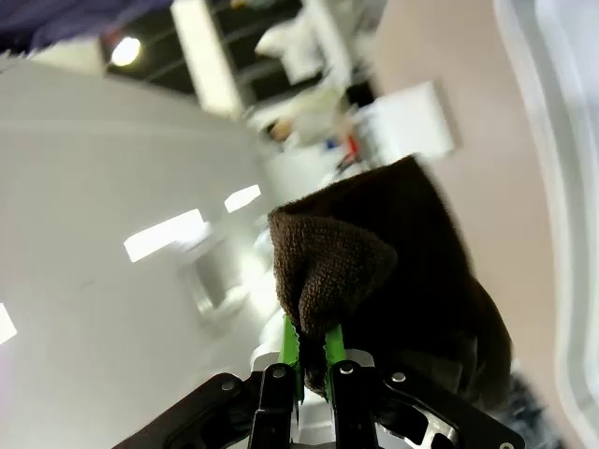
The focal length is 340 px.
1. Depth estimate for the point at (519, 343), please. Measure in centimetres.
39.9 cm, roughly.
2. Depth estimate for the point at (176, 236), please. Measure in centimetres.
300.7 cm, roughly.
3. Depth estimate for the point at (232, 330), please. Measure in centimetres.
344.1 cm, roughly.
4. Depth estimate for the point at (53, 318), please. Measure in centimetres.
151.7 cm, roughly.
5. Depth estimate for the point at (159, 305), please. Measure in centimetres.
247.8 cm, roughly.
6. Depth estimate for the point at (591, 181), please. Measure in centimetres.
16.5 cm, roughly.
